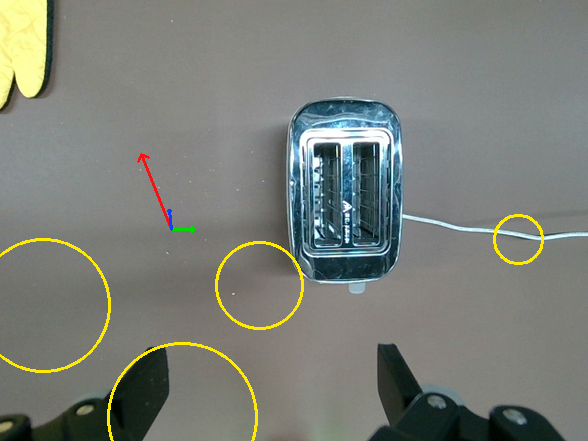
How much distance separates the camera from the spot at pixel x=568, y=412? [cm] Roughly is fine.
About 74 centimetres.
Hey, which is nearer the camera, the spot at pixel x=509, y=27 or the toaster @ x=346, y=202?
The toaster @ x=346, y=202.
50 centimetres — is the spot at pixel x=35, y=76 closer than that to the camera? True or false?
False.
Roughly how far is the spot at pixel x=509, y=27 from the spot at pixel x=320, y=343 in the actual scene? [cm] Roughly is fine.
About 68 centimetres.
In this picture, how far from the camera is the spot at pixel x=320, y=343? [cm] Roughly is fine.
About 69 centimetres.
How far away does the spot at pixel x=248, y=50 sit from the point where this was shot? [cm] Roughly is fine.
About 62 centimetres.
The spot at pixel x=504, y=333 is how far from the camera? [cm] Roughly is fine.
About 71 centimetres.
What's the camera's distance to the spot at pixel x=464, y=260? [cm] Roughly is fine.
About 68 centimetres.
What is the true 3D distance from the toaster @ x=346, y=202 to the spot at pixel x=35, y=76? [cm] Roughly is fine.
About 56 centimetres.
